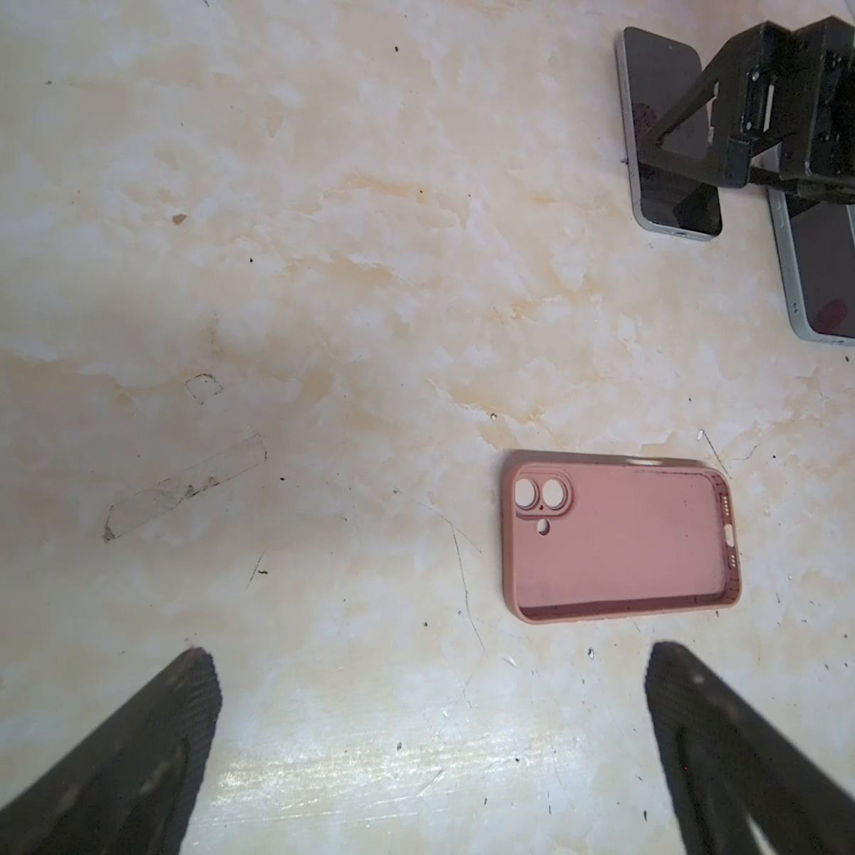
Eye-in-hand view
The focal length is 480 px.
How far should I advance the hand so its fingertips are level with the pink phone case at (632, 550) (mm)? Close to 142 millimetres.
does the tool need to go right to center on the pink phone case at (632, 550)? Yes
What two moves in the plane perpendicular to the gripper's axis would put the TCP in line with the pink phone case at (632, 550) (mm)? Move the gripper 115 millimetres to the right and 98 millimetres down.
